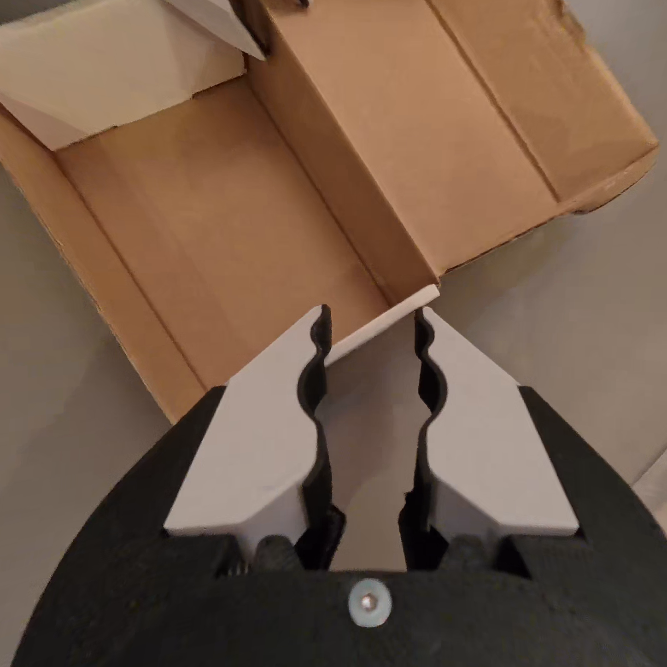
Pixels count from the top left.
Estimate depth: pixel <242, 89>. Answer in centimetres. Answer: About 20.4 centimetres from the camera.
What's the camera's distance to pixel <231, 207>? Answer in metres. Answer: Close to 0.193 metres.
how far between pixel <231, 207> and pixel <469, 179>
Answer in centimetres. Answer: ~11.7 centimetres
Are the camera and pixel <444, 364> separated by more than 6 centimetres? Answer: yes
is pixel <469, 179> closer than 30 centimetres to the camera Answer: yes
